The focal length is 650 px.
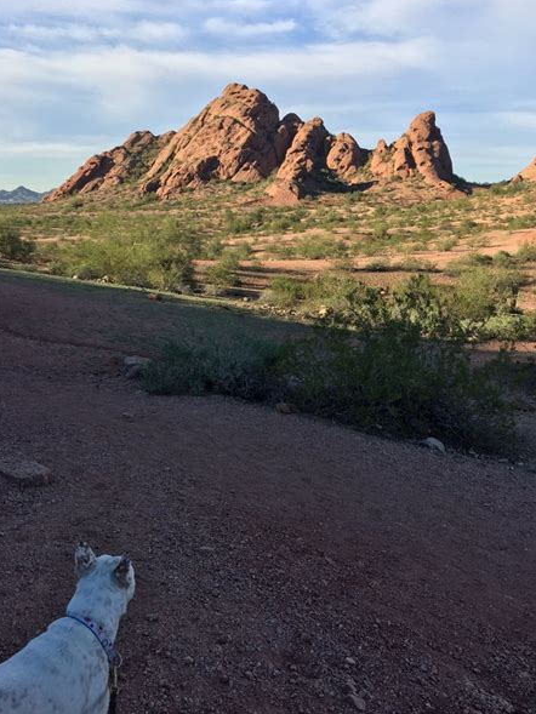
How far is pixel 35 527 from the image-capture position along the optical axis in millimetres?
4722

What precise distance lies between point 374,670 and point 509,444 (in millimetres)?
5867

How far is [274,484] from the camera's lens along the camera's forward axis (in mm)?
6383

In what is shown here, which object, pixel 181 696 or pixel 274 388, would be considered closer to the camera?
pixel 181 696

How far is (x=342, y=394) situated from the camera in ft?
30.3

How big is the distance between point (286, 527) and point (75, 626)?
9.85 ft

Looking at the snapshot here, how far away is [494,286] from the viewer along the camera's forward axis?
21.7 m

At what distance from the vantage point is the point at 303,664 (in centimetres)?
378

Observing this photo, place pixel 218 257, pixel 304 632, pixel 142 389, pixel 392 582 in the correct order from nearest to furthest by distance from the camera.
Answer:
1. pixel 304 632
2. pixel 392 582
3. pixel 142 389
4. pixel 218 257

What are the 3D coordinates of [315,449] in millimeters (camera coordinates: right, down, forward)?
(570, 1098, 7698)

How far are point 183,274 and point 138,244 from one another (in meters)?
2.53

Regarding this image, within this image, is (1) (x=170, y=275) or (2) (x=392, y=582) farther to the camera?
(1) (x=170, y=275)

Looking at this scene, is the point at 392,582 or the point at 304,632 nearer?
the point at 304,632

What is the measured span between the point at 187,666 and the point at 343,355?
6.33 m

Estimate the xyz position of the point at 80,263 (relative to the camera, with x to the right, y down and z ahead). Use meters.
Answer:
(-7.21, -3.59, 24.80)

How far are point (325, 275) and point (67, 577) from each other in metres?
20.4

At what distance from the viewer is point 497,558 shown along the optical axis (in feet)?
18.3

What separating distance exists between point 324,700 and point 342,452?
4.30 meters

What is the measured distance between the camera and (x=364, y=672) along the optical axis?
382cm

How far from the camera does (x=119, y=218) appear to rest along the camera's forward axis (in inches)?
2246

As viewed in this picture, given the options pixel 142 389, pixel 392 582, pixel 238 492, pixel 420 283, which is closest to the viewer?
pixel 392 582

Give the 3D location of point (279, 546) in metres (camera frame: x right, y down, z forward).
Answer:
(0.09, 1.50, 5.12)

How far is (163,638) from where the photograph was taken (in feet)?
12.3
